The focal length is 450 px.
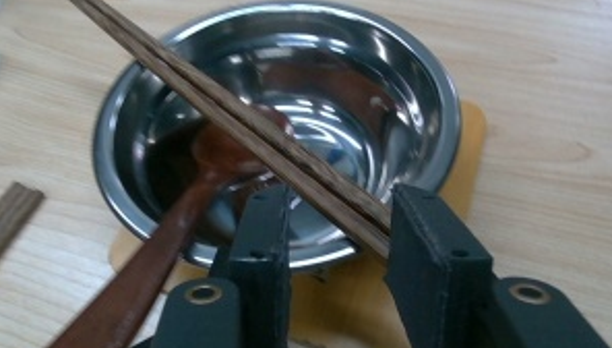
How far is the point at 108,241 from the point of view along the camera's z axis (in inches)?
7.75

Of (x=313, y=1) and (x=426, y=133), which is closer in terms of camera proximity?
(x=426, y=133)

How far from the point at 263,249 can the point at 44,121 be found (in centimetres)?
22.0

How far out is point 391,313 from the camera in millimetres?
166

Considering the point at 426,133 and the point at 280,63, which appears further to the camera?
the point at 280,63

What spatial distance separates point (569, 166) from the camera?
20.7 centimetres

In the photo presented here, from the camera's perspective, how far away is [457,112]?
0.162 meters

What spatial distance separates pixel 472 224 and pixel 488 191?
20 millimetres

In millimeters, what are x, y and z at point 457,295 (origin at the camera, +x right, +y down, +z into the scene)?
(25, 20, 74)

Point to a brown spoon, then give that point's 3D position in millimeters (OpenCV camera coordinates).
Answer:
(166, 245), at (-39, 20, 125)

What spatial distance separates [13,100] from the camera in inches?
10.09

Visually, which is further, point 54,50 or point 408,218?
point 54,50

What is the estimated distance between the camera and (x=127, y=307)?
10.5 cm

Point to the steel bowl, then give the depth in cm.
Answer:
[383, 77], 19.8 cm

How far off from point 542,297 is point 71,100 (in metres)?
0.257

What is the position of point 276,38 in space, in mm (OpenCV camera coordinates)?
(-14, -63, 212)

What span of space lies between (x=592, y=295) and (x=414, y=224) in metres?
0.127

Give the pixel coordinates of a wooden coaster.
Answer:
(470, 139)

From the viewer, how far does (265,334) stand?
77 millimetres

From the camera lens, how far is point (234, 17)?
206 millimetres
